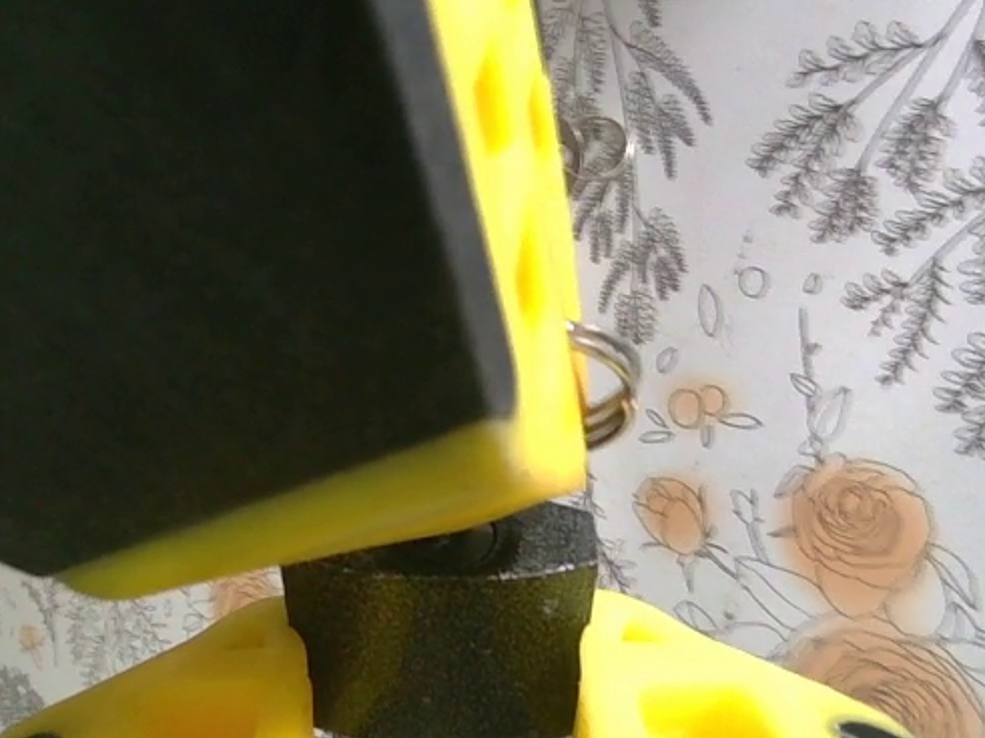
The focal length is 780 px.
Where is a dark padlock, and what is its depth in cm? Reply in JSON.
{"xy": [440, 638], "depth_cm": 7.5}
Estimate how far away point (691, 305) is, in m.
0.176
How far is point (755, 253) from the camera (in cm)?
16.8
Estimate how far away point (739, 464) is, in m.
0.175
